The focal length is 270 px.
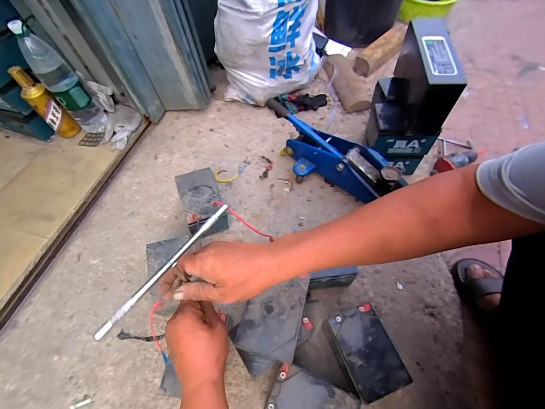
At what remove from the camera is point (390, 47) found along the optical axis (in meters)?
1.13

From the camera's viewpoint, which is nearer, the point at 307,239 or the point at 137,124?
the point at 307,239

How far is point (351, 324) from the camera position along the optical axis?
0.53m

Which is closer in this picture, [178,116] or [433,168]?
[433,168]

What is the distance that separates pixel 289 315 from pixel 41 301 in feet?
2.00

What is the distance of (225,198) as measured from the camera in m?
0.79

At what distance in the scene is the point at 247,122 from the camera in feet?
3.16

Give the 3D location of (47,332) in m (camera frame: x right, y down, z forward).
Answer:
(-0.508, 0.289, 0.604)

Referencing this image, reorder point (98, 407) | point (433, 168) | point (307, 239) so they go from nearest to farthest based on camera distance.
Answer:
1. point (307, 239)
2. point (98, 407)
3. point (433, 168)

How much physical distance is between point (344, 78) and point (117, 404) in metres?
1.19

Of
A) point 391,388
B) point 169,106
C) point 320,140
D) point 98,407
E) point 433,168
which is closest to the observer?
point 391,388

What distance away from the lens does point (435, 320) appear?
61.6 centimetres

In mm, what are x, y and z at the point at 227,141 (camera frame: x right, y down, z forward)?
(-151, -212, 906)

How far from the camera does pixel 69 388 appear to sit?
553 mm

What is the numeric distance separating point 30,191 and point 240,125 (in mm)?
681

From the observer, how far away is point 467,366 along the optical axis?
23.89 inches

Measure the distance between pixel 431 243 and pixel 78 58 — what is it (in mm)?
1118

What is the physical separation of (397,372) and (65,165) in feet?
3.43

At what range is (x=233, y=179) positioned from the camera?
2.710 feet

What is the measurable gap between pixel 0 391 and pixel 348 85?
1.25 m

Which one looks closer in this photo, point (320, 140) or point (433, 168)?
point (320, 140)

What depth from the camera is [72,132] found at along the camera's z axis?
93.8 cm

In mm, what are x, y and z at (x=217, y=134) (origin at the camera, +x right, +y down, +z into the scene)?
(-188, -240, 914)
